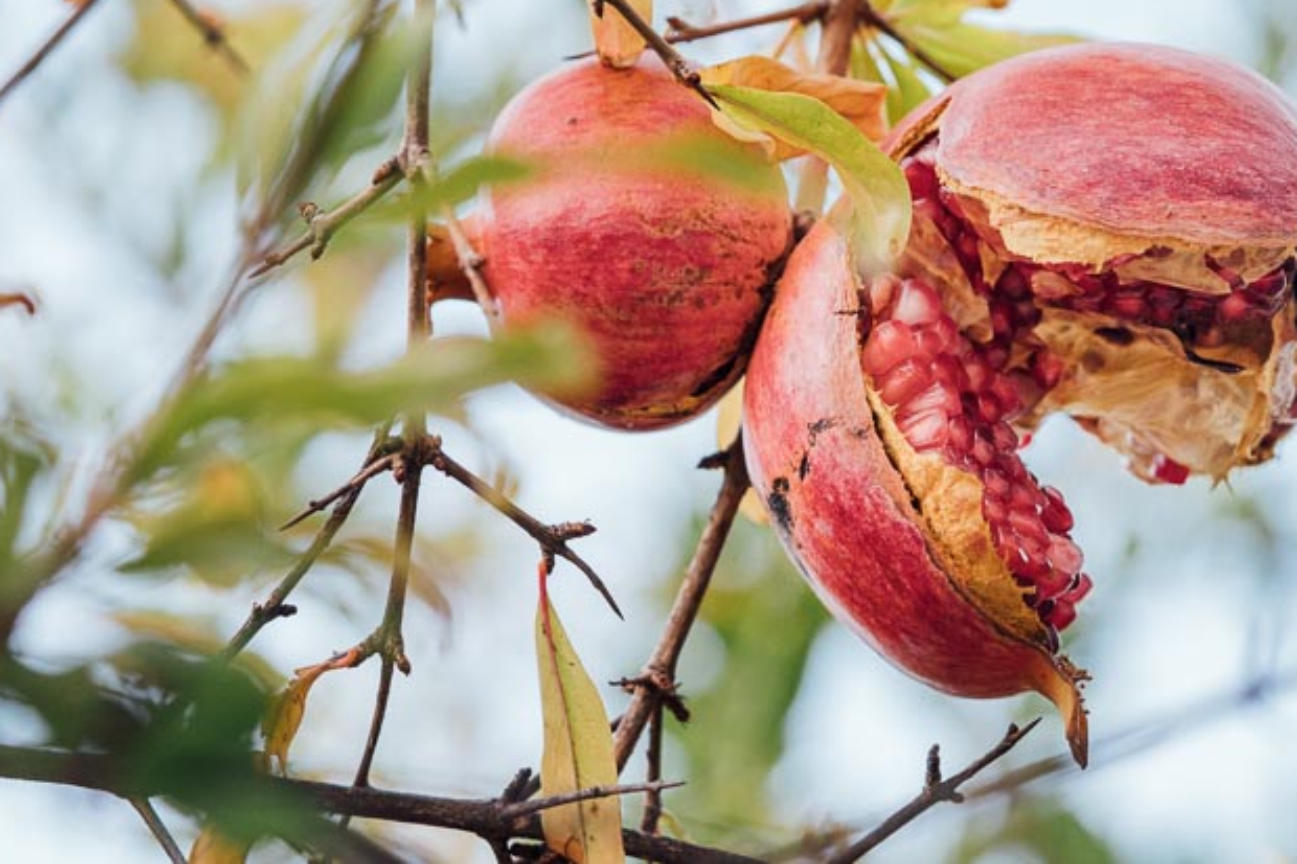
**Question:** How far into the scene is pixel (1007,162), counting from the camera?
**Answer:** About 64.7 centimeters

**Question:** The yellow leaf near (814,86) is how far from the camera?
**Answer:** About 70.8 centimeters

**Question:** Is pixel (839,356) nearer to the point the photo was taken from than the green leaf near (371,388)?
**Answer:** No

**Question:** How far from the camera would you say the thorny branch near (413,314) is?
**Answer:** About 58.4 centimeters

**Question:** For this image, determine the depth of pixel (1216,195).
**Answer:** About 63.9 centimeters

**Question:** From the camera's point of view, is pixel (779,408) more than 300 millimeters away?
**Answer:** Yes

